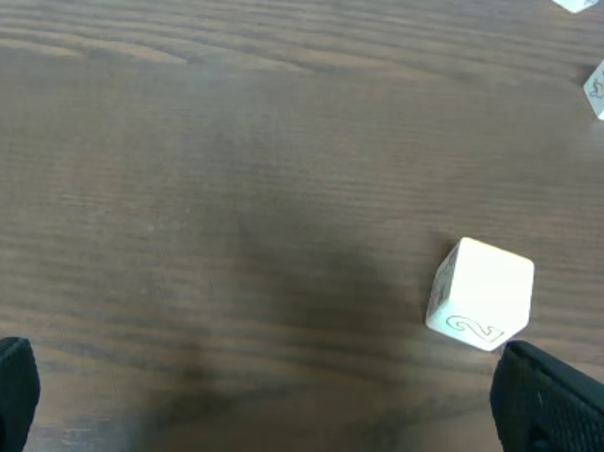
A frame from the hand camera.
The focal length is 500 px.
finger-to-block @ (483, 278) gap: 12.7 centimetres
